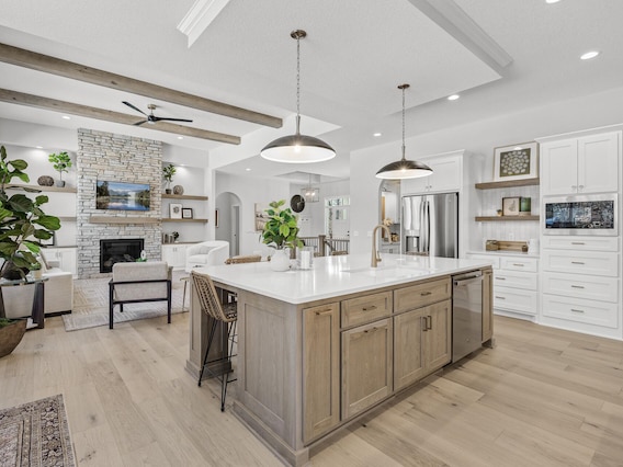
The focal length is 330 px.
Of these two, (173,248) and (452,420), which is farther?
(173,248)

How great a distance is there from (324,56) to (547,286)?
3857 mm

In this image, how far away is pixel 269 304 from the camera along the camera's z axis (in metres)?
1.94

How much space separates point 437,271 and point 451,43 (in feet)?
5.95

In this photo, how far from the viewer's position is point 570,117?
14.4 feet

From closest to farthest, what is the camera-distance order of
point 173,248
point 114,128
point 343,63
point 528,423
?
1. point 528,423
2. point 343,63
3. point 114,128
4. point 173,248

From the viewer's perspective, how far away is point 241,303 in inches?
85.1

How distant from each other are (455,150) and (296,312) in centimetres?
442

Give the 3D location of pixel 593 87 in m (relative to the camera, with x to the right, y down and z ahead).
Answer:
(3.24, -1.69, 4.00)

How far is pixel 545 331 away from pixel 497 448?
9.10 feet

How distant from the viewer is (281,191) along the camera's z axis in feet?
38.9

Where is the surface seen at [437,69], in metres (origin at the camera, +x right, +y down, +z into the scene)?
(1.15, -1.51, 3.14)

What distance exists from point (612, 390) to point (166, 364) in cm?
361

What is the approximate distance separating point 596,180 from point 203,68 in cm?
446

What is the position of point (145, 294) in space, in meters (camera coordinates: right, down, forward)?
(-2.13, 0.78, 4.18)

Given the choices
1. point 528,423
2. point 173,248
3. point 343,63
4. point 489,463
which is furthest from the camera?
point 173,248

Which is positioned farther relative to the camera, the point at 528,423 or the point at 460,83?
the point at 460,83

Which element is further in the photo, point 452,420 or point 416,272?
point 416,272

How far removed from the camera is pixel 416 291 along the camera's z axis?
2.52 metres

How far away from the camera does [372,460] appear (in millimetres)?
1798

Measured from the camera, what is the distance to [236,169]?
917cm

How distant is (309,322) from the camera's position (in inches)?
70.7

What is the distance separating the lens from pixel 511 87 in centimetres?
394
